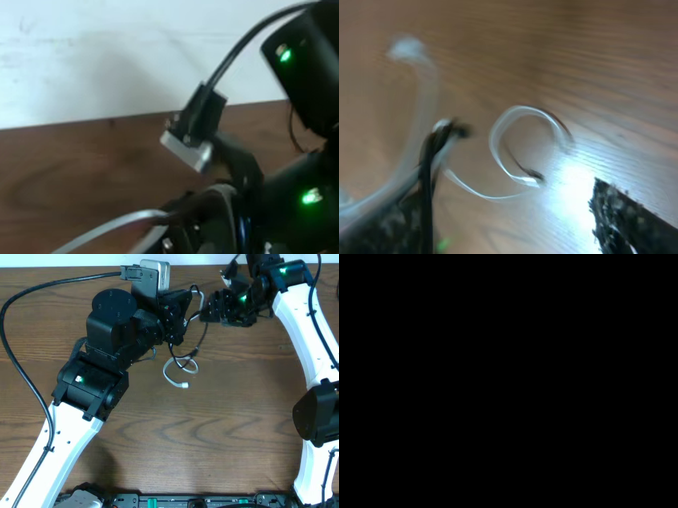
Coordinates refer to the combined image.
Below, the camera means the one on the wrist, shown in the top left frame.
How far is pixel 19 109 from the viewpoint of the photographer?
0.589 metres

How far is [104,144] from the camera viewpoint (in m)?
0.634

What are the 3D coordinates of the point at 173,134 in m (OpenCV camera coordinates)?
(0.004, 0.005, 0.295)

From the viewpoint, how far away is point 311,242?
23.8 cm

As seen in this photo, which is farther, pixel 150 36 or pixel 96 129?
pixel 96 129

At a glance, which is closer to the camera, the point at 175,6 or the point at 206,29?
the point at 175,6

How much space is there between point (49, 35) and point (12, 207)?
0.201m

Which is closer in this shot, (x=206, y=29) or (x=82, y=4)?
(x=82, y=4)

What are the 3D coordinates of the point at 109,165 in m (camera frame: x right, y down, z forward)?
(-0.078, 0.052, 0.611)

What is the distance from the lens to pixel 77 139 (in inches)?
24.76

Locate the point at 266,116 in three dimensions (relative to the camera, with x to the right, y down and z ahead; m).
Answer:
(0.180, -0.020, 0.785)

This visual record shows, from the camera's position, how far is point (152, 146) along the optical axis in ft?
2.147

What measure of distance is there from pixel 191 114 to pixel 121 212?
1.017 feet

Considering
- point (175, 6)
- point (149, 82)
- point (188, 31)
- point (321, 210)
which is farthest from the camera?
point (149, 82)

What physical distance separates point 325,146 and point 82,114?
1.470ft

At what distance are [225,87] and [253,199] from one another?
19.11 inches

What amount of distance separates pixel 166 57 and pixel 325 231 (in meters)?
0.427

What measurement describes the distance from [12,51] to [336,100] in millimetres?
400

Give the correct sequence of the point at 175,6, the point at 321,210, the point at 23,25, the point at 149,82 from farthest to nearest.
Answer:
the point at 149,82
the point at 175,6
the point at 23,25
the point at 321,210

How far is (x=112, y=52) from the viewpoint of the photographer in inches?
22.59

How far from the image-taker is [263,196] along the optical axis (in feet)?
0.838

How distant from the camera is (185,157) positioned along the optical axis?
290 millimetres

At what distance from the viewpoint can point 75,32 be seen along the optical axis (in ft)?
1.738
